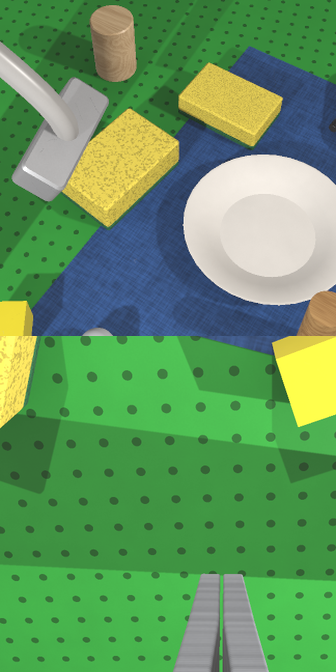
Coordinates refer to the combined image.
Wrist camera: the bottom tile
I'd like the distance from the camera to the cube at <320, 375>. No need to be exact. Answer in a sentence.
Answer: I'd say 216 millimetres.
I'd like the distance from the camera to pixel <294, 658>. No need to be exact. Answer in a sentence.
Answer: I'd say 345 millimetres.
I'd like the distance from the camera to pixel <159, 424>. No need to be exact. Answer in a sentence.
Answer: I'd say 273 millimetres.
